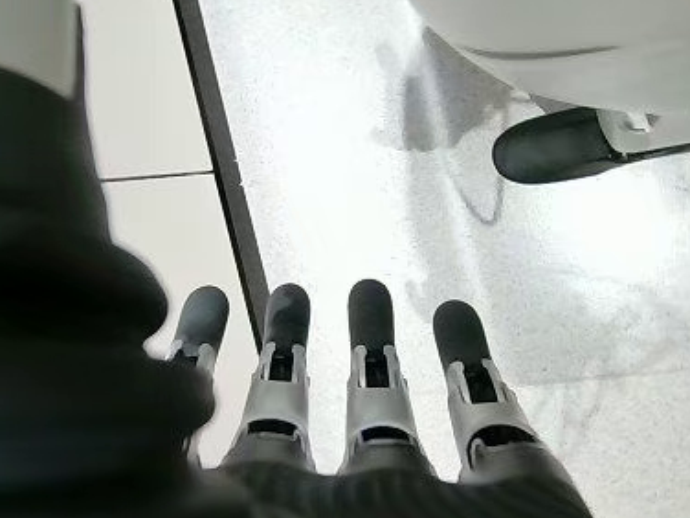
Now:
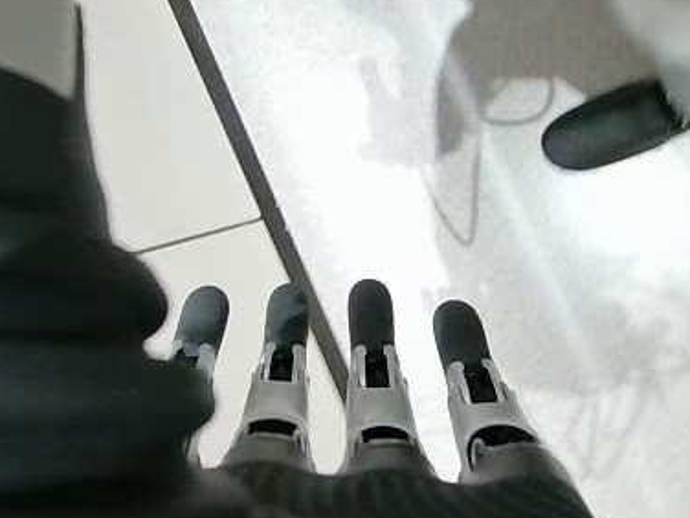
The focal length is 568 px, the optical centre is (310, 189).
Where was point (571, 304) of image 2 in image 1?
[490, 303]
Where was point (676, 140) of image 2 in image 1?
[617, 168]
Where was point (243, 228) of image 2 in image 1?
[189, 178]
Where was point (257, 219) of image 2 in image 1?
[208, 171]
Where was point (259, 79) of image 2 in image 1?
[239, 34]
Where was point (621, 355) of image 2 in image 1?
[525, 358]
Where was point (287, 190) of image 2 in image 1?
[247, 148]
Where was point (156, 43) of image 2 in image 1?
out of view
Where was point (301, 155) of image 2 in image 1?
[267, 116]
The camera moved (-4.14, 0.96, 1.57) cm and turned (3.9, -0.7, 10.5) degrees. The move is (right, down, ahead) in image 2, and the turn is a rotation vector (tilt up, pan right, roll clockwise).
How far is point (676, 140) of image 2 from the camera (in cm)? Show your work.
Match in image 1: (617, 168)
Lens distortion: too large to triangulate
Depth ~ 54.3 cm
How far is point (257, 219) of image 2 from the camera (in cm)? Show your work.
Match in image 1: (208, 171)
Lens distortion: small
With the camera's turn undone = (208, 171) rotated by (-3.9, 0.7, -10.5) degrees = (217, 228)
Disparity in x = 217 - 257 = -40 px
Pixels from centre = 217 - 310 = -93 px
Depth = (focal length * move right - pixels from centre * move ahead) / disparity = (568 * (-4.14) - (-93) * 1.57) / (-40) = (-2351.52 - (-146.01)) / (-40) = -2205.51 / (-40) = 55.1 cm
